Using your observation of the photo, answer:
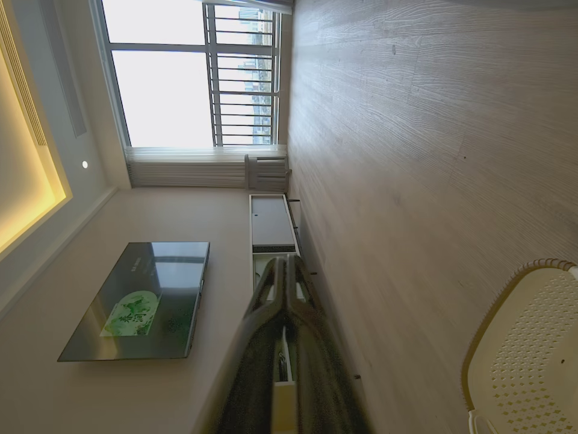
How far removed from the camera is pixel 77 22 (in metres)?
3.15

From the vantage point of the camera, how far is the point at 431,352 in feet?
2.73

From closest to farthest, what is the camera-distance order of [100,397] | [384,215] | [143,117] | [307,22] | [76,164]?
[384,215] < [100,397] < [307,22] < [76,164] < [143,117]

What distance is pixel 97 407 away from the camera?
1587mm

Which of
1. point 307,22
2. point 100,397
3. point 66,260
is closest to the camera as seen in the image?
point 100,397

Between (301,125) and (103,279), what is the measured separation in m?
2.18

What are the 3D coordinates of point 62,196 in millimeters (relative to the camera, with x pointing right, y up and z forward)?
(-2378, 212, 3043)

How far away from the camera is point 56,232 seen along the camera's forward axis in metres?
2.97

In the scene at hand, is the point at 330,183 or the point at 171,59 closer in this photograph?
the point at 330,183

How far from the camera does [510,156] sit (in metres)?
0.55

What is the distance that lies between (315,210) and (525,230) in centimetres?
176.2

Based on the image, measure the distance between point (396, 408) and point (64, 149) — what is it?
151.76 inches

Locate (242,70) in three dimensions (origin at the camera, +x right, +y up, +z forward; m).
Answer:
(-0.575, 1.801, 3.640)

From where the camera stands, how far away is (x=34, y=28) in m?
2.81

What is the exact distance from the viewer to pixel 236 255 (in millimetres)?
2703

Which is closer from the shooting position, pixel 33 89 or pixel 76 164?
pixel 33 89

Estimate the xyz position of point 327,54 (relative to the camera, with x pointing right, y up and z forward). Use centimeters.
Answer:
(23.2, 97.2, 177.3)

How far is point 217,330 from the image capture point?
6.616ft

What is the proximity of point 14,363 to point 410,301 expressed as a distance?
2.40 m

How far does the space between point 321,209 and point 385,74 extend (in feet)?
3.72

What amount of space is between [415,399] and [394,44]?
1140mm

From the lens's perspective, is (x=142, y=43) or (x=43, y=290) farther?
(x=142, y=43)

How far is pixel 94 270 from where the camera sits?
8.367ft
